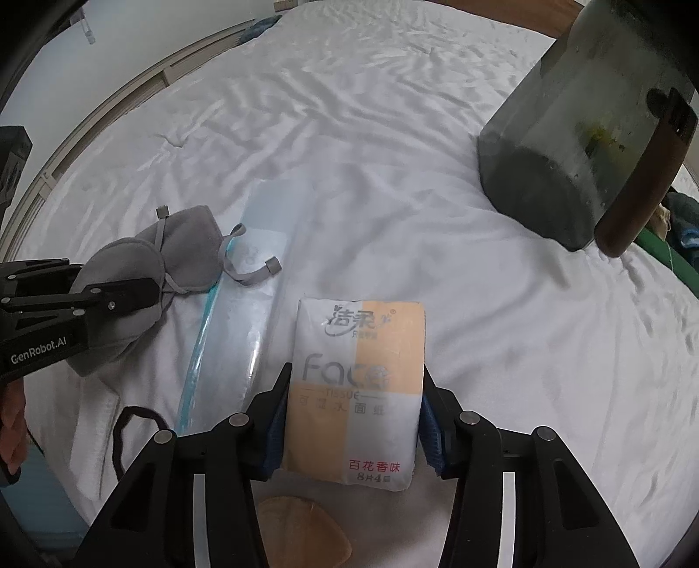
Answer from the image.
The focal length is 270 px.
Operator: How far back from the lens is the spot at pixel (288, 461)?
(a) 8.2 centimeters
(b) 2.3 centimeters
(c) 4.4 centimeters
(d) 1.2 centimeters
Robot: a
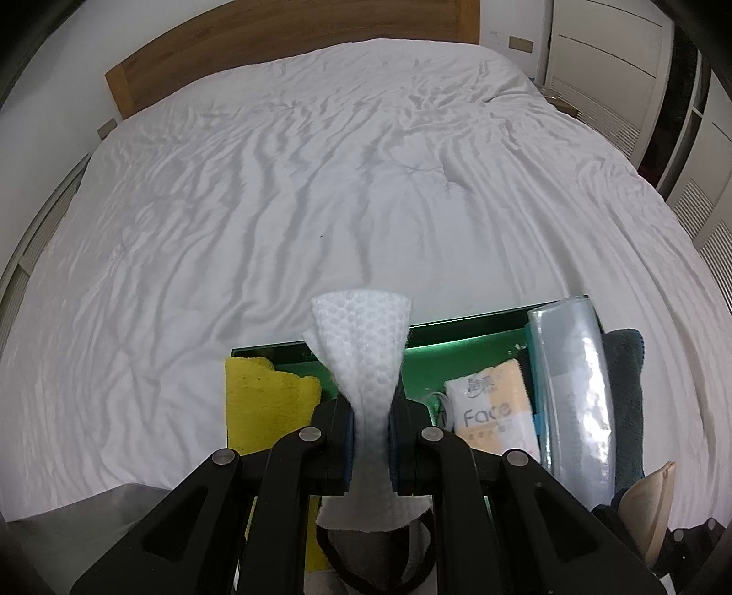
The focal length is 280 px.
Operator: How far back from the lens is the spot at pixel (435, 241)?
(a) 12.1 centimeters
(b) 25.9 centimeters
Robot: b
